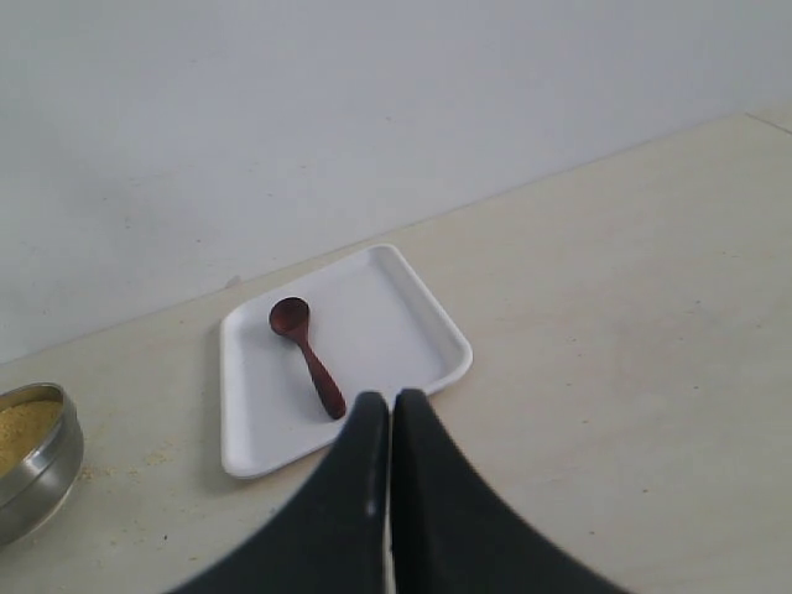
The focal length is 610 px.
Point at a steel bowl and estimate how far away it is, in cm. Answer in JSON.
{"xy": [37, 483], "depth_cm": 43.3}
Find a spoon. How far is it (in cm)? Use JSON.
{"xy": [290, 316], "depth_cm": 57.2}
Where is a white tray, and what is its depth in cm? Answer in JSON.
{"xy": [384, 337], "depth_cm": 51.5}
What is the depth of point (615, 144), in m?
0.66
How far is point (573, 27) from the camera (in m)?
0.59
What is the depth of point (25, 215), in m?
0.66
